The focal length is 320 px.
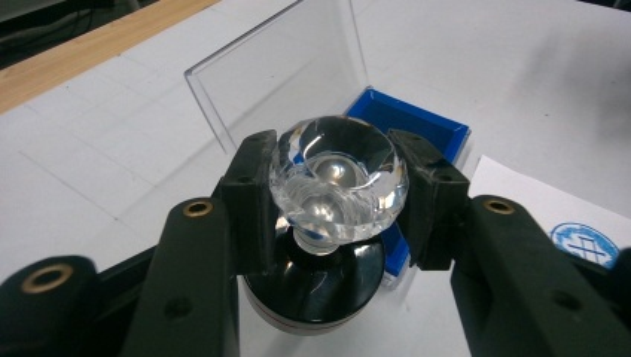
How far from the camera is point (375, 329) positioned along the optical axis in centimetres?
16.2

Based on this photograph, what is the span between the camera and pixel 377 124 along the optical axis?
0.23 meters

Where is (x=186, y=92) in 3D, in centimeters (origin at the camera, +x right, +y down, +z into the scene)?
(-10.9, -7.3, 27.5)

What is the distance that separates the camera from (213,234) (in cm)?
6.9

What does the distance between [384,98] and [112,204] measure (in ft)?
0.67

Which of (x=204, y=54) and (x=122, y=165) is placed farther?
(x=204, y=54)

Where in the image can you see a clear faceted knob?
[338, 185]

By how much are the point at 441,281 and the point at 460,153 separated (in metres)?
0.09

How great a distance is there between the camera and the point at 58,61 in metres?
0.33

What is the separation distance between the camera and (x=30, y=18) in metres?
1.34

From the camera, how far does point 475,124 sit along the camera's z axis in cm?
26.1

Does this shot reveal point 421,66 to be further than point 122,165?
Yes

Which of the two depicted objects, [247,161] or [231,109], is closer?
[247,161]

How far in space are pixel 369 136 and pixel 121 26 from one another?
1.325 feet

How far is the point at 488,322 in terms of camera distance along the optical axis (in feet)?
0.21

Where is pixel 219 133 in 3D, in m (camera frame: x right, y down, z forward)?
(-0.048, -0.023, 0.162)

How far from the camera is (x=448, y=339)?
16.0 centimetres

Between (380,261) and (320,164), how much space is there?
4.7 centimetres
